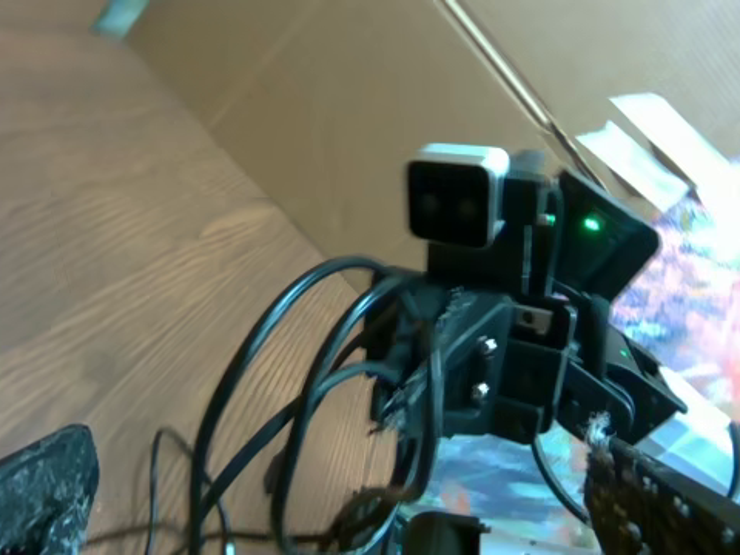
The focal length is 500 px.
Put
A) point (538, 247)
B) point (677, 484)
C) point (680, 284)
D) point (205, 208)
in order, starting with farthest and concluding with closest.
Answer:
point (680, 284) → point (205, 208) → point (538, 247) → point (677, 484)

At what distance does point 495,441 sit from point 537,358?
0.88 metres

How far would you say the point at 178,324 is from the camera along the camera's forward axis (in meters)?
0.55

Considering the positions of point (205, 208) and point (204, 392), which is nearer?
point (204, 392)

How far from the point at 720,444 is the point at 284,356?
19.13 inches

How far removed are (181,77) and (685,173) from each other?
0.84 meters

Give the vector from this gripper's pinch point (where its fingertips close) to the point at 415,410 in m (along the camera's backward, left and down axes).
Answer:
(-0.090, -0.022, 0.015)

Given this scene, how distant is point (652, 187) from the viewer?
0.79 metres

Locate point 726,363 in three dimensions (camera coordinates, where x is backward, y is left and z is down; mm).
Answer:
(-897, -624, 150)

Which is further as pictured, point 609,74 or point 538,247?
point 609,74

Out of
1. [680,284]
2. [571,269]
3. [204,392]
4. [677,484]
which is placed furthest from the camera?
[680,284]

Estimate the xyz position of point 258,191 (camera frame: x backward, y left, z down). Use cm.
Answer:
(-89.3, 20.2, -15.3)

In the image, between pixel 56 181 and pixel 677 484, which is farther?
pixel 56 181

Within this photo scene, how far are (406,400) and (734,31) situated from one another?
814 millimetres

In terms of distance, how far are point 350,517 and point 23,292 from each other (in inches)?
16.23

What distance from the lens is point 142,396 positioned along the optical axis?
1.522 ft

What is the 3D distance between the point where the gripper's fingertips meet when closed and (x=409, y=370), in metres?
0.10

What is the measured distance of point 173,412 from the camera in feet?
1.57

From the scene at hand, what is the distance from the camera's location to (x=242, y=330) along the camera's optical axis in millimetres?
634

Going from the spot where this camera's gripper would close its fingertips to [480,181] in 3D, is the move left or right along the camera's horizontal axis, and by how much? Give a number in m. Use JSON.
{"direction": "right", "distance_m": 0.053}

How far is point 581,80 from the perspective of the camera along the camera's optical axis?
2.497 ft

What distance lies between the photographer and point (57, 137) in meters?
0.58

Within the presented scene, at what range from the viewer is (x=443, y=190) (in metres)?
0.23

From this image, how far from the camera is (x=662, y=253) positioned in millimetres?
848

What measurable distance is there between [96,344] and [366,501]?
0.35 m

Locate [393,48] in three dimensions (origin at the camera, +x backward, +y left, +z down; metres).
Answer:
(-0.787, -0.036, -0.359)

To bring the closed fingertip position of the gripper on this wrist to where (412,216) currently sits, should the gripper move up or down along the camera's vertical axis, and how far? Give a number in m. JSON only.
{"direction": "up", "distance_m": 0.063}
